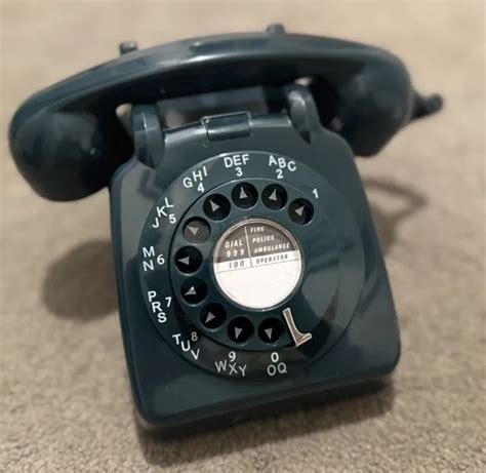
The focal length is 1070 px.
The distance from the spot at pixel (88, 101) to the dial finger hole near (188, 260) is 109 mm.
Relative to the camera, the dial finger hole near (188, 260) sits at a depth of 559 mm.
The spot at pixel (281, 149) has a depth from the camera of 585 mm.
